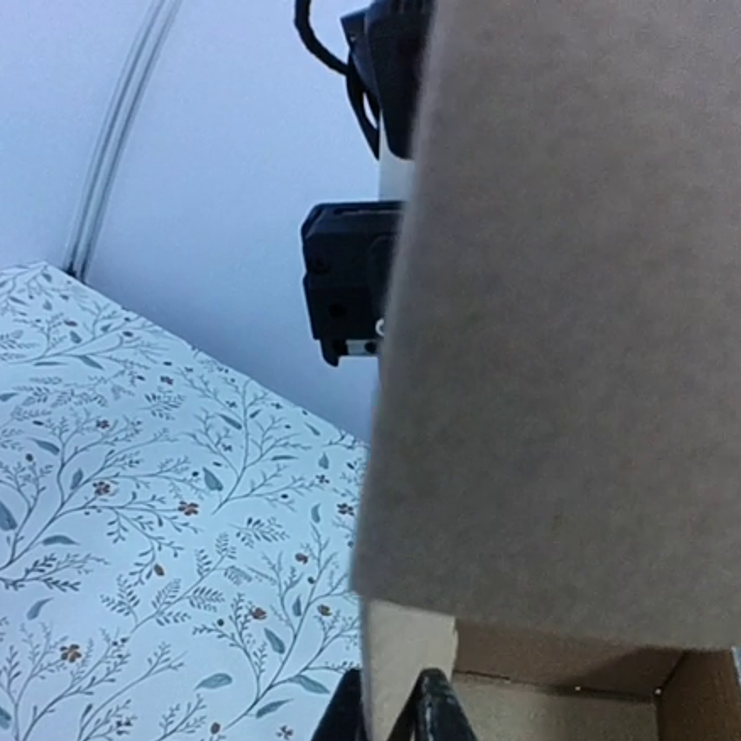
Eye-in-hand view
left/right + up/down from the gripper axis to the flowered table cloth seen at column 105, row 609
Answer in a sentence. The alignment correction needed for the flowered table cloth seen at column 105, row 609 in the tool frame is 19.2 cm left and 18.2 cm down.
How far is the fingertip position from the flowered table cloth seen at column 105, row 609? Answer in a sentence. The distance from the fingertips to the flowered table cloth seen at column 105, row 609 is 32.1 cm.
